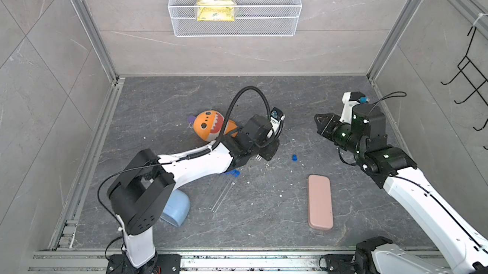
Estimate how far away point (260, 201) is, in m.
0.880
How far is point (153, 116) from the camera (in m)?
1.097
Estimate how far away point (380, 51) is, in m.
1.164
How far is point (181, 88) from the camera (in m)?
1.194
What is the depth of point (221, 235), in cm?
81.5
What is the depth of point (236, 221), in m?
0.838
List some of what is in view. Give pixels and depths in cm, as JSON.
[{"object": "yellow packet in basket", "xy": [220, 10], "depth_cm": 88.2}, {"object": "white wire basket", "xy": [256, 16], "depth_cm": 95.8}, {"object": "pink rectangular case", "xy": [319, 217], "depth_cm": 82.1}]
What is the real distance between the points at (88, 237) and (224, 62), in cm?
81.0
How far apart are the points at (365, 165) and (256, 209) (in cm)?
41.2
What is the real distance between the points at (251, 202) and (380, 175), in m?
0.438
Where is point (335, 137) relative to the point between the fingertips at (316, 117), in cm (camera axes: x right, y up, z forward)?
1.2, -4.5, -11.2
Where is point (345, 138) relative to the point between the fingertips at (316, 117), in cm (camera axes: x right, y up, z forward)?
2.6, -4.1, -14.3
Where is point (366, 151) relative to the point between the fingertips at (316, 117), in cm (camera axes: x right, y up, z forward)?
4.2, -6.0, -21.1
